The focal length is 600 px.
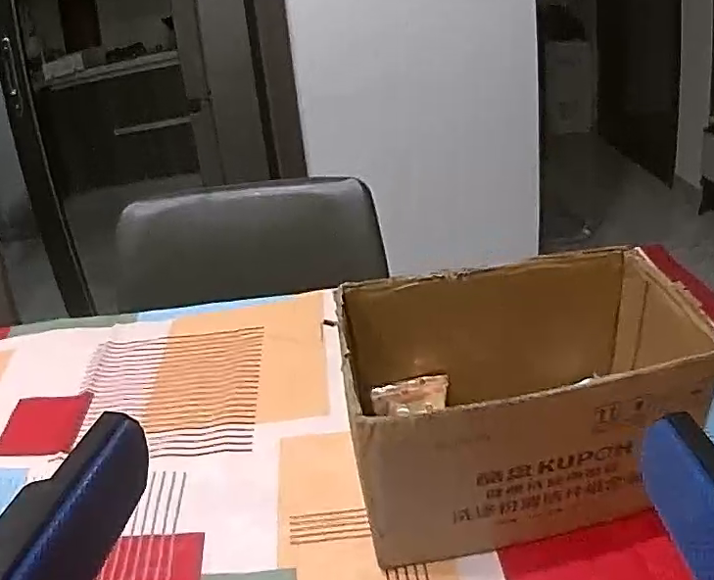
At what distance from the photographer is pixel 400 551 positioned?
1.243ft

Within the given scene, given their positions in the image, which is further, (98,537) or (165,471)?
(165,471)

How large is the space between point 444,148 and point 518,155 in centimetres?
20.0

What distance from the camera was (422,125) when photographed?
56.17 inches

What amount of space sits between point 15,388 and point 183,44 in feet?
3.92

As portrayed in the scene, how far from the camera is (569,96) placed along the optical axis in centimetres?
337.7

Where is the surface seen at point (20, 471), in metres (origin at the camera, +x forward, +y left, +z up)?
(0.506, 0.330, -0.182)

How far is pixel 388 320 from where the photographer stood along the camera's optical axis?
17.85 inches

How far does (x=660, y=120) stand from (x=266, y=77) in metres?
2.24

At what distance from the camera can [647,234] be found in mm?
2298

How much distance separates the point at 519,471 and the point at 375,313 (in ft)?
0.54

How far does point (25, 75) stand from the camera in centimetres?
137.2

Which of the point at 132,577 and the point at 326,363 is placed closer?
the point at 132,577

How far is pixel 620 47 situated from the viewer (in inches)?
116.42

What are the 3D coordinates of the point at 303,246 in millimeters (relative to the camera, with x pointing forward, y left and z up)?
(790, 71, 57)

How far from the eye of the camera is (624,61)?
2.96 metres

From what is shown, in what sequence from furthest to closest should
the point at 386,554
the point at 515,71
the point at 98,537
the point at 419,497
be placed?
the point at 515,71 → the point at 386,554 → the point at 419,497 → the point at 98,537

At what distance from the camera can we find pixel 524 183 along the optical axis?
1.52 m

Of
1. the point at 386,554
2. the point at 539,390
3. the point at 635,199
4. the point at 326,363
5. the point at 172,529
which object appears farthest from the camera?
the point at 635,199

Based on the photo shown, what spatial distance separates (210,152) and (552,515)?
1529mm

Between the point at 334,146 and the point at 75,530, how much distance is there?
140.7cm

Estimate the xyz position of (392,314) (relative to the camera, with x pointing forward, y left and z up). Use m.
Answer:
(0.451, -0.026, -0.018)

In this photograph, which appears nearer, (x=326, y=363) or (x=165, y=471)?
(x=165, y=471)
